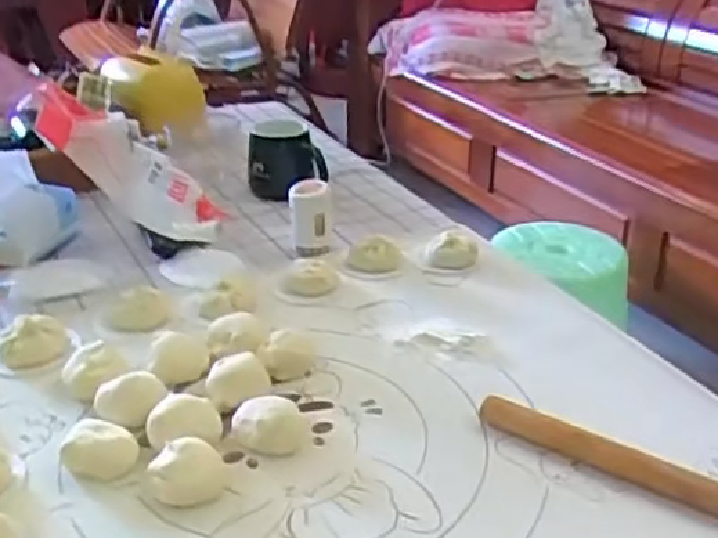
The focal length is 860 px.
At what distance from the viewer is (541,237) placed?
1.595m

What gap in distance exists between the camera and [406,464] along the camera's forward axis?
2.258 ft

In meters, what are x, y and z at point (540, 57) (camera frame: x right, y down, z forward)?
(0.481, -0.561, 2.309)

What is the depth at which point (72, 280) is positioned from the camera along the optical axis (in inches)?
38.49

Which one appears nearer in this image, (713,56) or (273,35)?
(713,56)

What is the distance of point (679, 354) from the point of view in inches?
61.73

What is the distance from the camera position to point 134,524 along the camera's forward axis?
24.83 inches

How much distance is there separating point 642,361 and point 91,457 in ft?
1.651

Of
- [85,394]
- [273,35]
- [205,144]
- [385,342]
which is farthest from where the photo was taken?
[273,35]

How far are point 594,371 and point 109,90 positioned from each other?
84.4 centimetres

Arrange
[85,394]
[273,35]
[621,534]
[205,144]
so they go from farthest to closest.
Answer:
[273,35], [205,144], [85,394], [621,534]

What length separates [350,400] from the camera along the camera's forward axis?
2.523 feet

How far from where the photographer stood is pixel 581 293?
1516 mm

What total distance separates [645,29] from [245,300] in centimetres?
165.9

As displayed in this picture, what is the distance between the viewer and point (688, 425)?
73.0 centimetres

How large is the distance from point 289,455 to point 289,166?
583 mm

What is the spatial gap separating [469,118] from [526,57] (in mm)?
326

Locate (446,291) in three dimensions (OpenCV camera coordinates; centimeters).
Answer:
(9.6, 2.4, 94.7)

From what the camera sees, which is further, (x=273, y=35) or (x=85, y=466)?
(x=273, y=35)

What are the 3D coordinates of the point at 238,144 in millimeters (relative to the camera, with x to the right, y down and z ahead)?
(-186, -192, 1340)

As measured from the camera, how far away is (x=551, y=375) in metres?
0.803

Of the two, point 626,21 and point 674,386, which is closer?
point 674,386

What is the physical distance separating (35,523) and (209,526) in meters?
0.129
